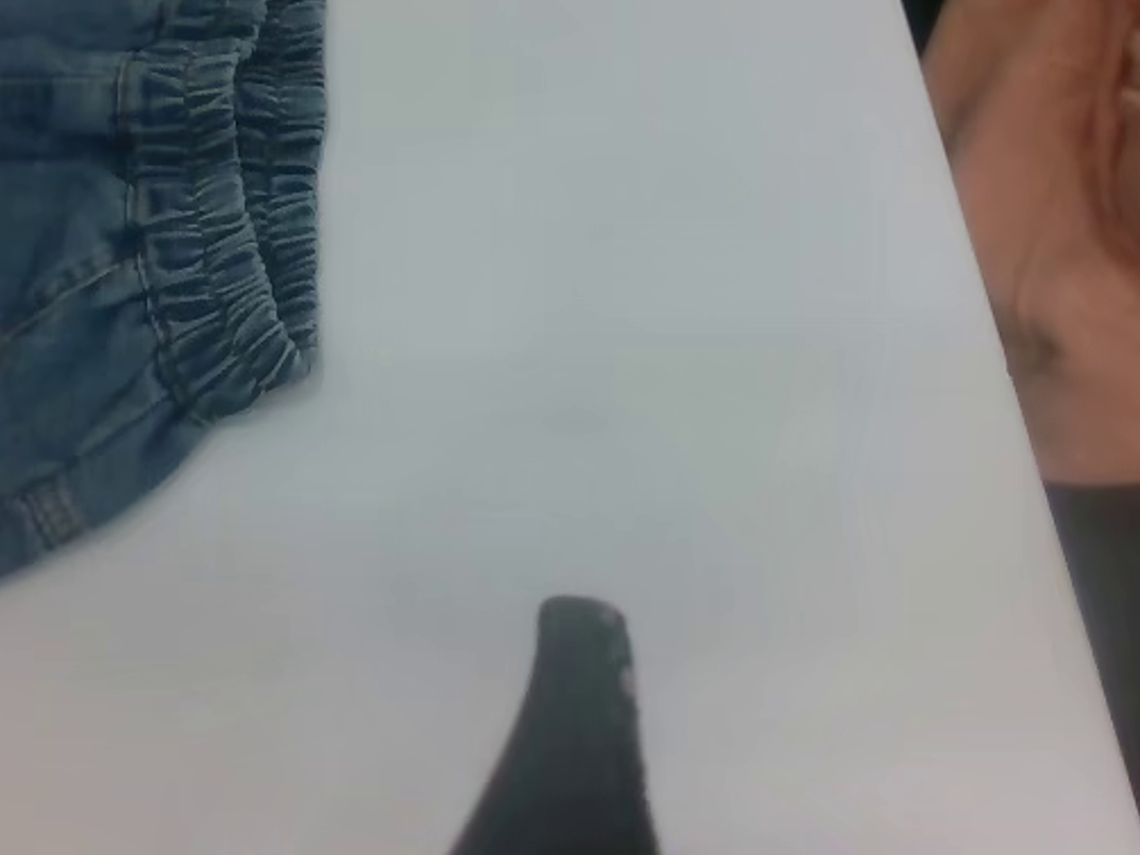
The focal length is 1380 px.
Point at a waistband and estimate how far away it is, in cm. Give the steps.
Pixel: (220, 107)
Endpoints: (130, 162), (318, 162)
Size in pixels = 318 - 130 = 188 px
Actual size ≈ 6.9 cm
Depth = focal length * actual size / size in pixels = 1380 * 6.9 / 188 = 50.6 cm
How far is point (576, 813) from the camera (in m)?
0.094
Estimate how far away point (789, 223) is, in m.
0.511
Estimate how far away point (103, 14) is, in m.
0.543
